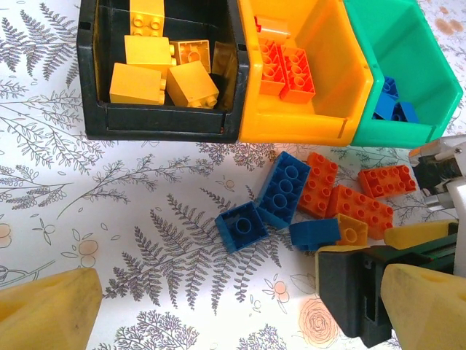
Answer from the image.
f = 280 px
Would the left-right distance between the blue lego seen at (240, 225) and the red-orange lego seen at (314, 198) start shrinking if the blue lego seen at (240, 225) rolled toward the right of the picture? Return JSON. Answer: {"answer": "yes"}
If the box drawn around the blue lego seen at (240, 225) is expanded until it covers the red-orange lego seen at (314, 198) too, which vertical edge of the box stays where it was, the left or right one? Return JSON. Answer: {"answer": "left"}
To protect a centred gripper from the green container seen at (400, 47), on which side should a bumper pad go, left or right? Return JSON. Answer: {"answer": "right"}
